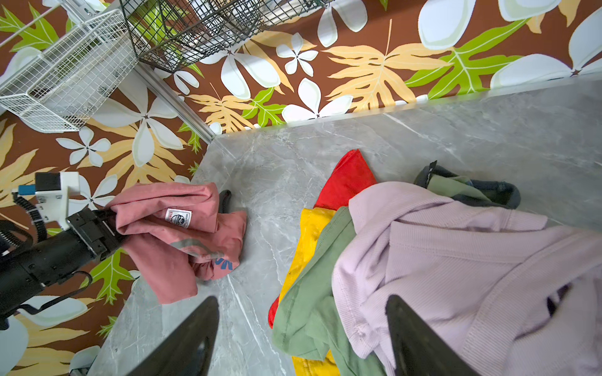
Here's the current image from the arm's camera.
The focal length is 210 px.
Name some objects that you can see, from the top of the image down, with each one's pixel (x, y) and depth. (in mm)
- white wire basket: [62, 87], 421 mm
- red cloth garment: [352, 174], 419 mm
- dark green garment: [434, 177], 253 mm
- green cloth garment: [447, 187], 235 mm
- yellow cloth garment: [313, 221], 353 mm
- dark green garment: [323, 284], 290 mm

